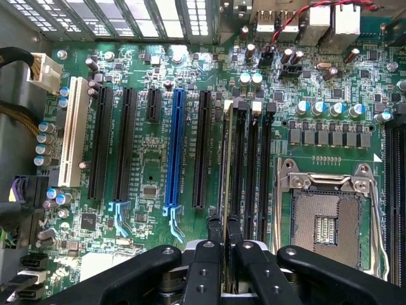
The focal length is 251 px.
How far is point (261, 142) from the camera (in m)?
0.20
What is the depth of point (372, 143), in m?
0.19
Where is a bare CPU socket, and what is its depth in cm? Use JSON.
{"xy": [330, 222], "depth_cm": 18.5}
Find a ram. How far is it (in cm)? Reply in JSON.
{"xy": [225, 164], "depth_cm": 19.3}
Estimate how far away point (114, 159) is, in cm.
20.1
